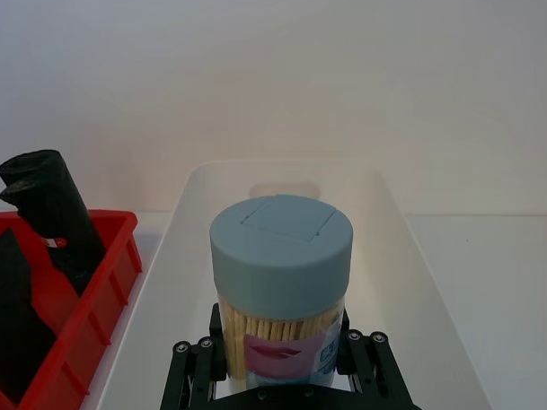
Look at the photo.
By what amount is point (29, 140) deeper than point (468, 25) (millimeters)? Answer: 97 millimetres
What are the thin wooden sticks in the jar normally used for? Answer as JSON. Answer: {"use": "cleaning between teeth or picking up small bites of food"}
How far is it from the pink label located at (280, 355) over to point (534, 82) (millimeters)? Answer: 419 millimetres
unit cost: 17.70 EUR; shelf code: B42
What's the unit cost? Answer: 17.70 EUR
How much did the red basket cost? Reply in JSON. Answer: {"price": null, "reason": "can't tell from the photo"}
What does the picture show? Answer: A black gripper holds a jar of toothpicks with a blue-grey lid over a white bin, next to a red basket containing black rolled items.
